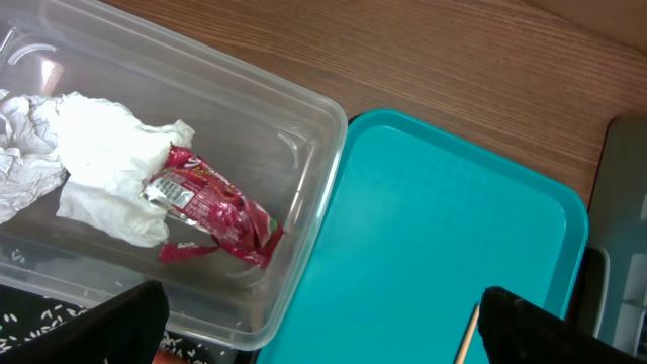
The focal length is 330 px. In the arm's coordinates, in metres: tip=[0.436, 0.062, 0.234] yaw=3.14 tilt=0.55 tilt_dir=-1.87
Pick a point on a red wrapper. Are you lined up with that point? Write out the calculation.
Red wrapper: pixel (187, 187)
Where the gripper would land: (281, 232)
Offset right in the picture: about -0.075 m
Offset up in the picture: about 0.040 m
Picture right, in the arm's axes = (cos(yaw), sin(yaw)) = (cos(3.14), sin(3.14)) = (-1.000, 0.002)
Picture up, in the arm's axes = (-sin(yaw), cos(yaw)) = (-0.002, -1.000)
Move = offset right * picture right + offset up * picture up = -0.075 * (-1.000, 0.002) + 0.040 * (-0.002, -1.000) = (0.075, -0.040) m
New position = tip + move = (0.436, 0.062) + (0.075, -0.040) = (0.511, 0.022) m
Length of the move = sqrt(0.075^2 + (-0.040)^2) = 0.085 m
Lined up (within 0.02 m)? 0.085 >= 0.02, so no
